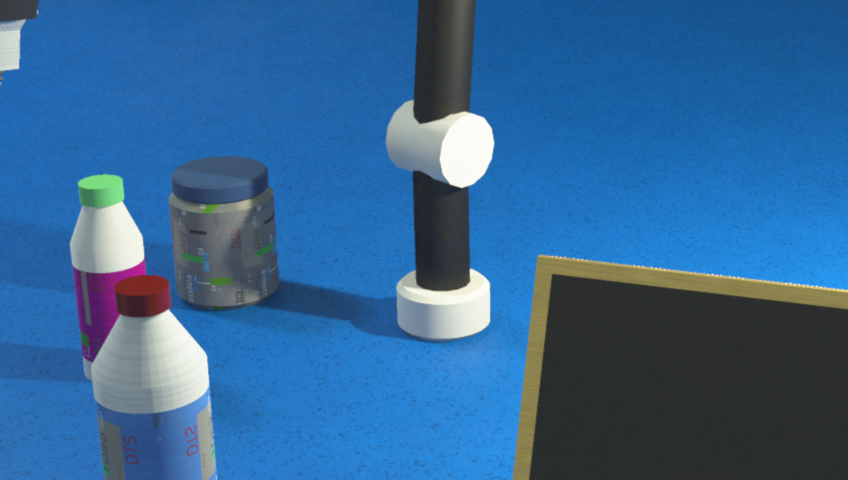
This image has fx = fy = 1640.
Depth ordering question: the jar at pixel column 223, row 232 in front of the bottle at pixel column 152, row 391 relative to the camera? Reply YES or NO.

NO

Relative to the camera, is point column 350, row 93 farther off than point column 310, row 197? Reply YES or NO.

YES

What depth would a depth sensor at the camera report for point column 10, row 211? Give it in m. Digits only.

1.48

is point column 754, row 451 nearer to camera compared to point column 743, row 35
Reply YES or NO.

YES

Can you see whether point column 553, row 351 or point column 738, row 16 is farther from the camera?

point column 738, row 16

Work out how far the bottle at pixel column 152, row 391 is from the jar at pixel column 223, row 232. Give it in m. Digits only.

0.35

